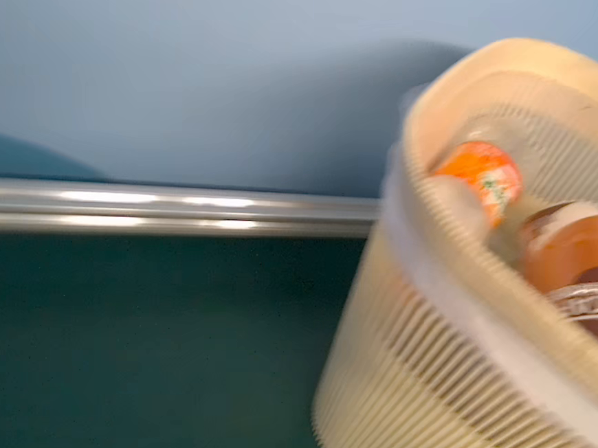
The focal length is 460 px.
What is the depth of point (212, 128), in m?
0.409
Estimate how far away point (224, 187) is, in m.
0.466
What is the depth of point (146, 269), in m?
0.468
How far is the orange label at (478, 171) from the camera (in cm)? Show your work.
Actual span ≈ 5.2 cm
Edges: (453, 149), (512, 201)
Apparent span = √((512 − 453)² + (201 − 149)²) = 79 px
Distance = focal length × actual span / apparent span = 460 × 5.2 / 79 = 30.3 cm
